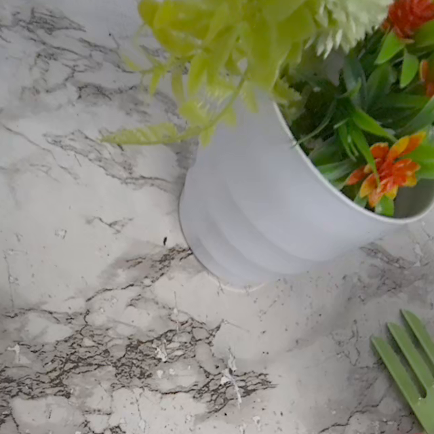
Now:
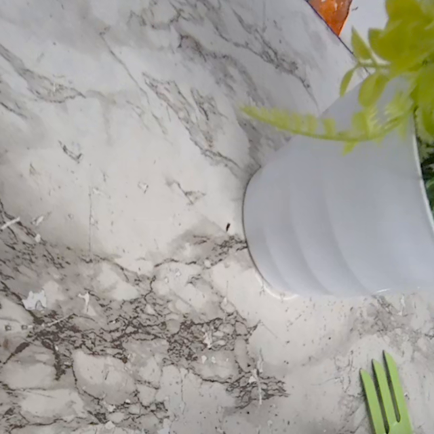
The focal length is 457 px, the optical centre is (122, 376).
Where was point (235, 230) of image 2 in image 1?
[175, 241]
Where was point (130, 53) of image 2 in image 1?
[27, 123]
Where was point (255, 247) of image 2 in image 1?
[198, 251]
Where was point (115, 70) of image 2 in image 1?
[14, 142]
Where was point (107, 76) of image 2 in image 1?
[6, 150]
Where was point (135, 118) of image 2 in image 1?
[41, 176]
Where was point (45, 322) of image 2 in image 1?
out of view
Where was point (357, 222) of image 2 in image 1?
[260, 200]
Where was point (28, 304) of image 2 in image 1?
out of view
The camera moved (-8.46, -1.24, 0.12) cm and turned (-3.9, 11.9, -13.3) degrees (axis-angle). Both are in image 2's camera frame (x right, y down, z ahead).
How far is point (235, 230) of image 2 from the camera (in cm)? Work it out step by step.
Same point in image 1: (175, 241)
Lens distortion: small, but non-square pixels can throw off triangulation
Estimated depth: about 31.3 cm
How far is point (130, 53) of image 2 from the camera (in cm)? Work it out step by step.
Same point in image 1: (27, 123)
Lens distortion: small, but non-square pixels can throw off triangulation
Estimated depth: about 26.5 cm
